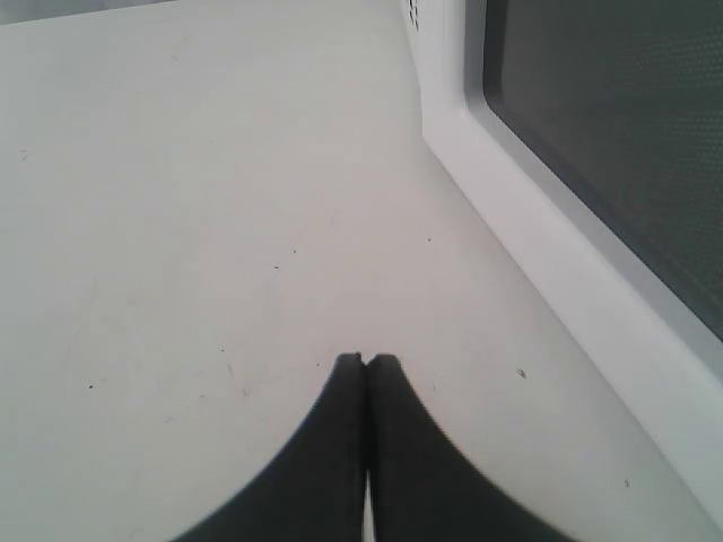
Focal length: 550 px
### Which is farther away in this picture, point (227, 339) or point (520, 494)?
point (227, 339)

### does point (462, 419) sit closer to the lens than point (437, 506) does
nope

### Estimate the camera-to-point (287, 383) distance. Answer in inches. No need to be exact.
10 inches

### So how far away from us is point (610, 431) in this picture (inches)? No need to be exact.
9 inches

